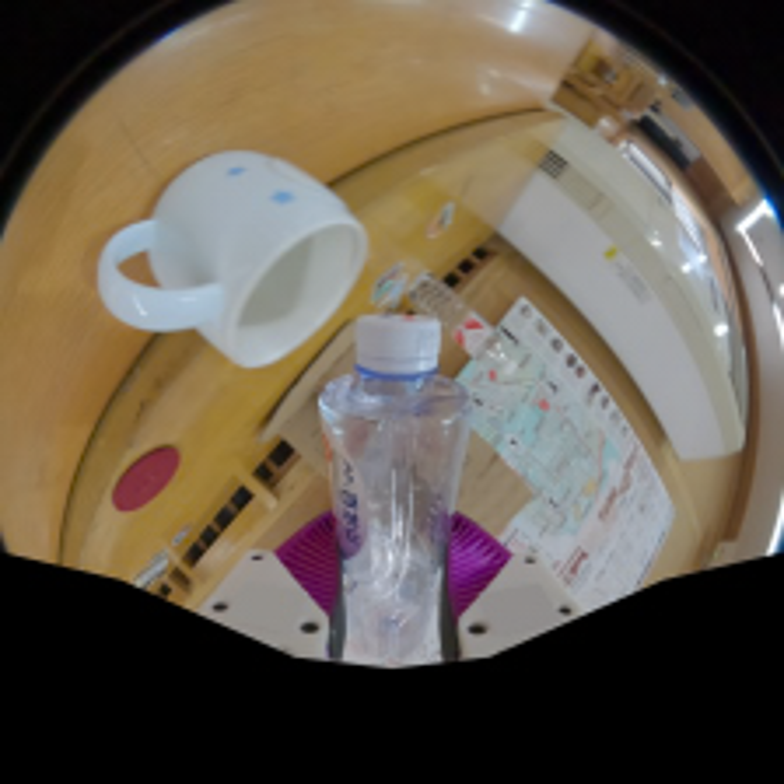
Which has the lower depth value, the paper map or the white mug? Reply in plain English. The paper map and the white mug differ in depth, and the closer of them is the white mug.
